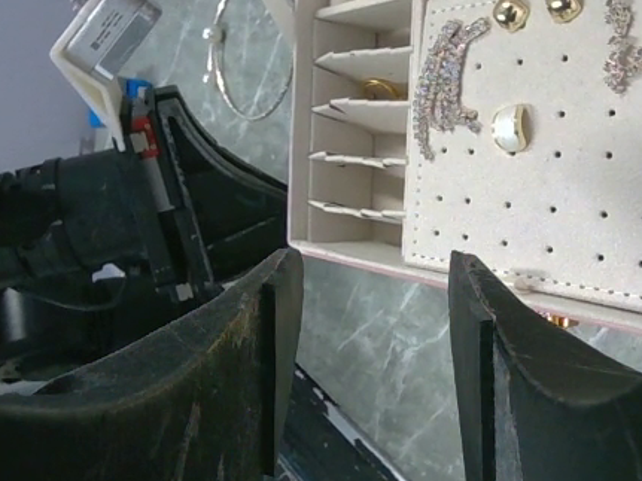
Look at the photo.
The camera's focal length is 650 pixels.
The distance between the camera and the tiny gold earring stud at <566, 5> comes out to 19.0 centimeters.
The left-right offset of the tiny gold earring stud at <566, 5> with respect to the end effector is 5.4 centimeters to the right.
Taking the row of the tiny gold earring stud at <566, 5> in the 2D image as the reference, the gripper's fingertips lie below it.
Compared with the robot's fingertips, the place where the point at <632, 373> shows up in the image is lower.
